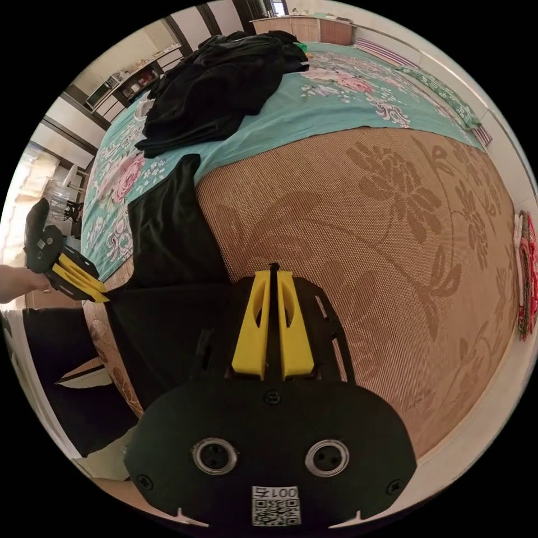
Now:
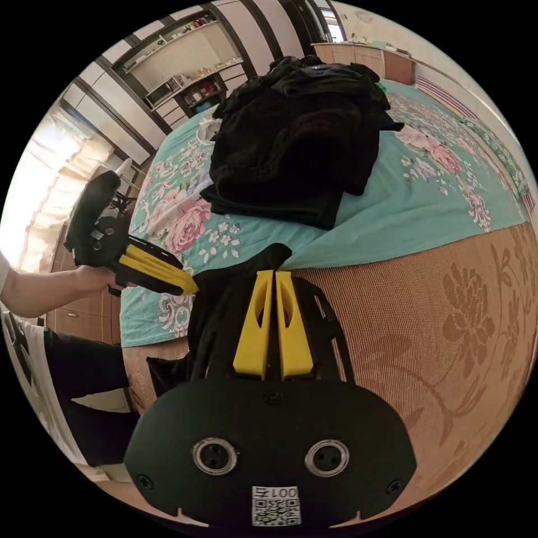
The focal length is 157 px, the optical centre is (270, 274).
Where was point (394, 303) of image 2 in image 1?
[292, 169]
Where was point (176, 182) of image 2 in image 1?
[119, 155]
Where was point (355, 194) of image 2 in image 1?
[253, 114]
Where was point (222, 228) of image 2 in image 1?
[153, 166]
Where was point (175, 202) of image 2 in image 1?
[118, 166]
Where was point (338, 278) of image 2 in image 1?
[240, 166]
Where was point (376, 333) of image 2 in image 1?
[280, 193]
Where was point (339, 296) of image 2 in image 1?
[240, 174]
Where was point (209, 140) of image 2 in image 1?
[144, 115]
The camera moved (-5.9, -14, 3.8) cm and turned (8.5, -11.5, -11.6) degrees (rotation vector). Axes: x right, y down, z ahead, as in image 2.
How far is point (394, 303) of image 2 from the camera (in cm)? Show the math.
Same point in image 1: (292, 169)
Lens distortion: too large to triangulate
Depth ≈ 15.8 cm
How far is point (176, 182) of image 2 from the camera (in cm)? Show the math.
Same point in image 1: (119, 155)
Lens distortion: too large to triangulate
Depth ≈ 34.2 cm
